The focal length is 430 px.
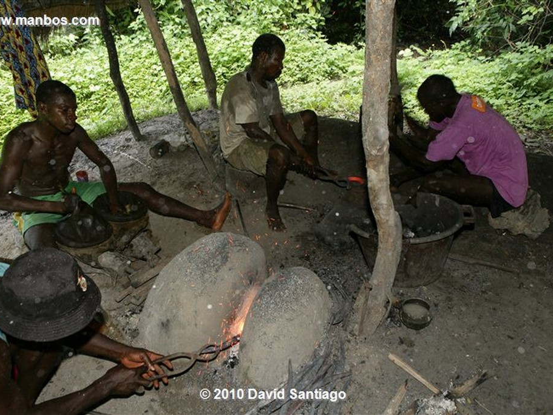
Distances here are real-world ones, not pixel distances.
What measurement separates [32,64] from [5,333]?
173 inches

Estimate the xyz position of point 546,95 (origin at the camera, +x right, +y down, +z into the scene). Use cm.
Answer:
(421, -174, 673)

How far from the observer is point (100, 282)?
13.7 ft

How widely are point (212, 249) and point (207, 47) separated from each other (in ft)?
26.7

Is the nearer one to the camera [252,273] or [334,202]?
[252,273]

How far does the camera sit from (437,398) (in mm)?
2762

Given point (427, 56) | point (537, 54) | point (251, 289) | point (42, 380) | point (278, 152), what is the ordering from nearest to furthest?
point (42, 380) → point (251, 289) → point (278, 152) → point (537, 54) → point (427, 56)

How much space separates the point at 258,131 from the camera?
4.72 m

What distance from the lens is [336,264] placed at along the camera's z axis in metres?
4.09

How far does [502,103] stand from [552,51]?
153 cm

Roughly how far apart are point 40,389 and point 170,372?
88cm

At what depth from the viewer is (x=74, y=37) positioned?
11.6 metres

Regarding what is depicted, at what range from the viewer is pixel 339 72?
9224 mm

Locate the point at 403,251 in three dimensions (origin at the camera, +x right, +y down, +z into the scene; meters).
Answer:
(1.01, 0.35, 3.45)

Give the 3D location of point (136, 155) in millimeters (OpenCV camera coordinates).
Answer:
(-2081, -778, 6415)

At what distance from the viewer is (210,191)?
5485mm

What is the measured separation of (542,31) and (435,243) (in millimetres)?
6797

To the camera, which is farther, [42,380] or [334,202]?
[334,202]

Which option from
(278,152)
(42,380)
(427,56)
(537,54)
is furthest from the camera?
(427,56)

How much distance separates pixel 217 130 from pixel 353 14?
22.4ft

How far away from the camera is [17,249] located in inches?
189

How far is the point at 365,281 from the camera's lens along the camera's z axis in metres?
3.39
